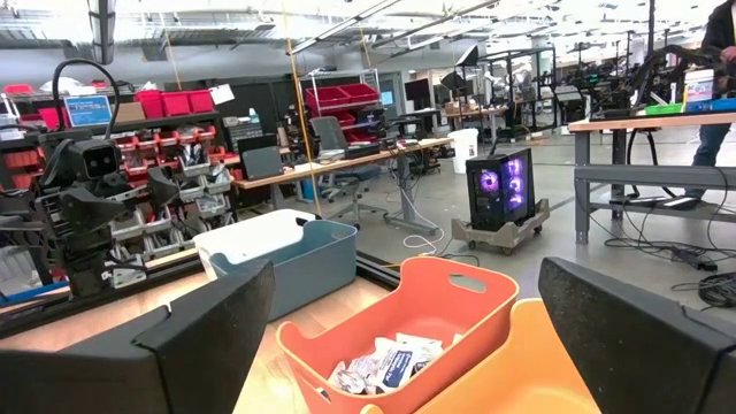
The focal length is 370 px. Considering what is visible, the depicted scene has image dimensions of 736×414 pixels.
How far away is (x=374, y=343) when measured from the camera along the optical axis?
409 millimetres

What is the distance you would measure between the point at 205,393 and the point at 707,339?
0.293 feet

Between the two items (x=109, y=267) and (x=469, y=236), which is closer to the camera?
(x=109, y=267)

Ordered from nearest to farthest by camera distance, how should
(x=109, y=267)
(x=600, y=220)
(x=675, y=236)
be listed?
(x=109, y=267) → (x=675, y=236) → (x=600, y=220)

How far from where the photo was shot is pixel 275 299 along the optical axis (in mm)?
495

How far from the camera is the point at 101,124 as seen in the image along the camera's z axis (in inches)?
66.95

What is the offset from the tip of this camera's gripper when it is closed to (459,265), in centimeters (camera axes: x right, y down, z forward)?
(8.8, 4.3, 29.7)

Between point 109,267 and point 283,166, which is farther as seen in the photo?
point 283,166

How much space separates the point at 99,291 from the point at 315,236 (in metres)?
0.399

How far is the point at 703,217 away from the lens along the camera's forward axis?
2073 millimetres

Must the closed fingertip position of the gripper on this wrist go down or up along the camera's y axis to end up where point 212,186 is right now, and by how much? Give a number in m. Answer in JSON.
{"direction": "up", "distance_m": 0.132}

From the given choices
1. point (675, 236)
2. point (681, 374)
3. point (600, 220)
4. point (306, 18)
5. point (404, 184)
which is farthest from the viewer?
point (306, 18)

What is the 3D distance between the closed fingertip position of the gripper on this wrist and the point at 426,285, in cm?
34.0

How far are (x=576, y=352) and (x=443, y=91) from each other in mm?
5216

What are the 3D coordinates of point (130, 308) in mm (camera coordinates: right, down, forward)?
(-403, 169, 623)

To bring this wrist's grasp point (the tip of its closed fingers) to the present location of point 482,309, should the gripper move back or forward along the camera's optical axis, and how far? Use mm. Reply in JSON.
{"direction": "forward", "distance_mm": 279}

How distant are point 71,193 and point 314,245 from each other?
353 millimetres

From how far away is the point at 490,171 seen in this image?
7.518 ft

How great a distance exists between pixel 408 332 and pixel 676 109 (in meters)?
1.976

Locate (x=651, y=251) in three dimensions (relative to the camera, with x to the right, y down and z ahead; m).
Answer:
(1.590, 0.240, 2.074)

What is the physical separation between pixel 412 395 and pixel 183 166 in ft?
6.329

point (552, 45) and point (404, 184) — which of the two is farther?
point (552, 45)

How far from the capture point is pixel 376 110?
3.923 metres

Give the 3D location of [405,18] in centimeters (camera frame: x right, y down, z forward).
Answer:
(47.5, -249.2, 486.6)

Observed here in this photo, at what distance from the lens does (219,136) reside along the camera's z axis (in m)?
2.065

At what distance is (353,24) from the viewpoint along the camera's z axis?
15.681 ft

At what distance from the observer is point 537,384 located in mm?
321
